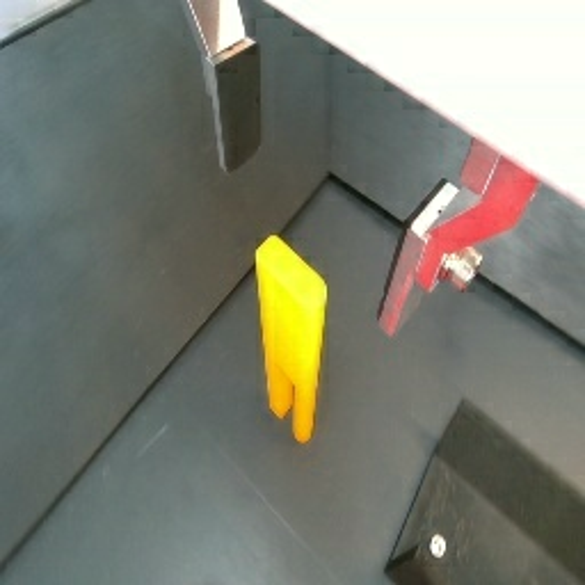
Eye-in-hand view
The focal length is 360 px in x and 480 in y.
The camera sees pixel x=197, y=195 at a depth of 0.324 metres.
Pixel x=300, y=26 is at a depth of 0.386 metres.
In this image, the depth of pixel x=282, y=561 is roughly 0.254 metres.
From the lens, pixel x=494, y=215 is about 0.088 metres away.
